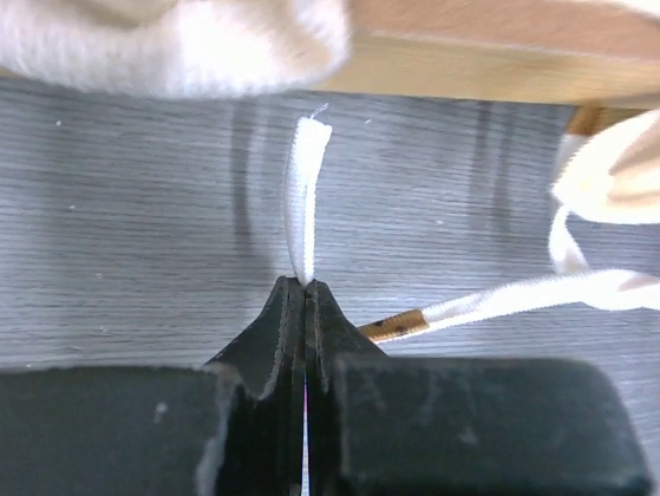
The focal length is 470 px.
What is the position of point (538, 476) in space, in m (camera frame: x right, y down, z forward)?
(0.014, 0.015, 0.031)

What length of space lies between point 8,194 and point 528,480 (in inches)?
6.09

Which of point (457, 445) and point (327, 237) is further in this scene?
point (327, 237)

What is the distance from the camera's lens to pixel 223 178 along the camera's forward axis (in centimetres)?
15.9

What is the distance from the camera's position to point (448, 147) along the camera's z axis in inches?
7.62

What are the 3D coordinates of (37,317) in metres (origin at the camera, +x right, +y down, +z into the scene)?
(-0.093, 0.022, 0.143)

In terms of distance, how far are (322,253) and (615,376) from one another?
0.19 meters

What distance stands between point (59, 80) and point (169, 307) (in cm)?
11.8

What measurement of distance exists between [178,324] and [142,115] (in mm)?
71

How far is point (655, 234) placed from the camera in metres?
0.25

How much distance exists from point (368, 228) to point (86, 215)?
0.10 metres

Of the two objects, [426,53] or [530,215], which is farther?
[530,215]

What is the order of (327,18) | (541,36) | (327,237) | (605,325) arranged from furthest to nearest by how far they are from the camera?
1. (605,325)
2. (327,237)
3. (541,36)
4. (327,18)

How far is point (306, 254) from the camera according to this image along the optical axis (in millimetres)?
144

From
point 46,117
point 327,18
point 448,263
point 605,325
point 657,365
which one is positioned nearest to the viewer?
point 327,18

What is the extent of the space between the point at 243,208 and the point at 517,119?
12.8 centimetres

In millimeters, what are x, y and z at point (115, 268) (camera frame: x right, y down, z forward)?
(-71, 7, 150)

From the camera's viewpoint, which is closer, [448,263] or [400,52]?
[400,52]

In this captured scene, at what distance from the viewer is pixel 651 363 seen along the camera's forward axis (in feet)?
0.88

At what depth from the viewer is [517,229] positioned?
21.5 centimetres

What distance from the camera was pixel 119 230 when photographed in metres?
0.15

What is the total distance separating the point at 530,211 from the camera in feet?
0.71

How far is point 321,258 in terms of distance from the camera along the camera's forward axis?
179 millimetres
